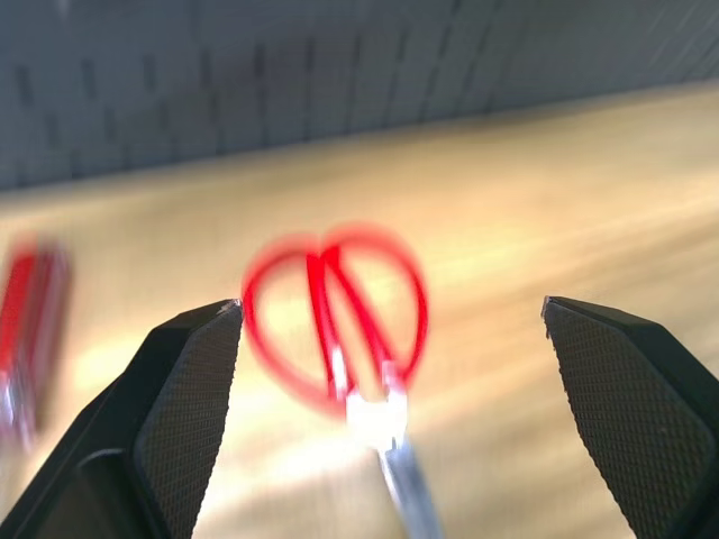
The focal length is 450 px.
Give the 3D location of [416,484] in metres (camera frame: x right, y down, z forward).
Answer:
(0.023, 0.088, 0.182)

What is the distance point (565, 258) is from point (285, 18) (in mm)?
188

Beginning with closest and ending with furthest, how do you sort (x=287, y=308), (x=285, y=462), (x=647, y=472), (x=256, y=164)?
1. (x=647, y=472)
2. (x=285, y=462)
3. (x=287, y=308)
4. (x=256, y=164)

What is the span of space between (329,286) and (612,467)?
0.522 ft

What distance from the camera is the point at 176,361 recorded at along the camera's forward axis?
72 millimetres

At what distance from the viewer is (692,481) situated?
0.061 meters

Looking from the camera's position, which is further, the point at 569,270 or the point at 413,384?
the point at 569,270

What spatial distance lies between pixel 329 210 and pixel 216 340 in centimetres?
16.3

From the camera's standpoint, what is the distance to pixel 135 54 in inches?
7.40

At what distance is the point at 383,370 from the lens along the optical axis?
20.4 centimetres

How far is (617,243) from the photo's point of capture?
257 millimetres

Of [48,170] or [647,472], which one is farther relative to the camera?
[48,170]

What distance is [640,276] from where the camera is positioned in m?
0.248

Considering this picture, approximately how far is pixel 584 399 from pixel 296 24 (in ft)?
0.619

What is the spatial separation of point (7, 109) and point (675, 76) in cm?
41.3

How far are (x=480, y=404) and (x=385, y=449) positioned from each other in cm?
4.8

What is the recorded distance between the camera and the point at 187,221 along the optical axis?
23.1cm

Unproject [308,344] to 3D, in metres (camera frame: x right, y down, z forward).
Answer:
(-0.024, 0.034, 0.206)

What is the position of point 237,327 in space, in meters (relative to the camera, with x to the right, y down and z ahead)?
(-0.027, 0.013, 0.099)

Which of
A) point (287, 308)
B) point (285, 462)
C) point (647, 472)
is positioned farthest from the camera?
point (287, 308)

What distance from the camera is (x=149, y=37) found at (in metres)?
0.184

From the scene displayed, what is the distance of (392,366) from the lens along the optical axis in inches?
8.10
